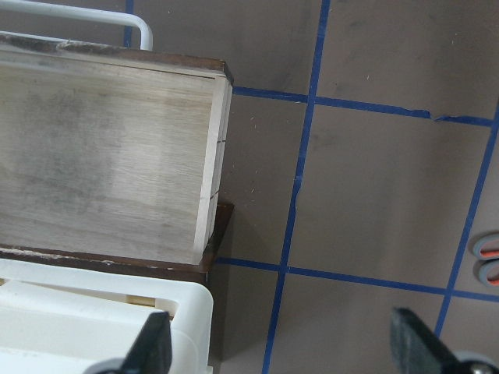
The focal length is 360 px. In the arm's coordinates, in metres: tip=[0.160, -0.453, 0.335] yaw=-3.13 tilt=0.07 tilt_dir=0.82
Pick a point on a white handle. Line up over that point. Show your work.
White handle: at (137, 21)
Spot straight below the gripper: (274, 191)
Error right in the picture ≈ -0.119 m
Error up in the picture ≈ 0.181 m
Picture right, in the arm's axes = (cos(yaw), sin(yaw)) = (cos(-3.13), sin(-3.13)) = (-1.000, -0.012)
Picture up, in the arm's axes = (-sin(yaw), cos(yaw)) = (0.012, -1.000)
Move = error right × picture right + error up × picture up = -0.119 × (-1.000, -0.012) + 0.181 × (0.012, -1.000) = (0.121, -0.180) m
Goal = tip + move = (0.160, -0.453) + (0.121, -0.180) = (0.281, -0.633) m
Length of the move = √(0.121² + (-0.180)²) = 0.217 m
Lined up to begin with (within 0.02 m)? 0.217 ≥ 0.02, so no
